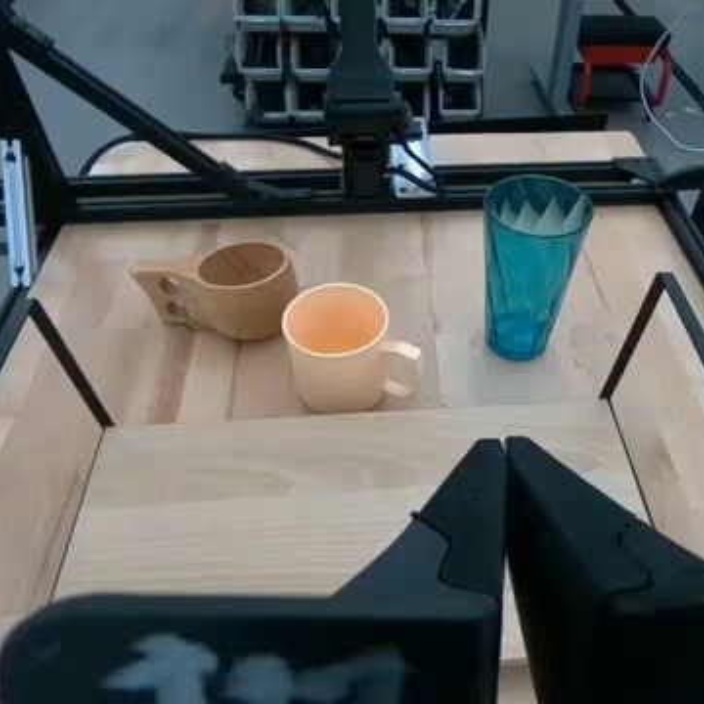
If the aim is to nudge the blue cup so it ends up further from the pale handle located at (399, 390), should the gripper contact the blue cup on its left or right side from the camera's perspective? -> left
A person stands across from the camera looking straight at it. To that person, is the blue cup on the left or right side of the tan mug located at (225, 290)? -> left
If I nudge the pale handle closer to the tan mug, which way does it travel in the photo, left or right? -> left
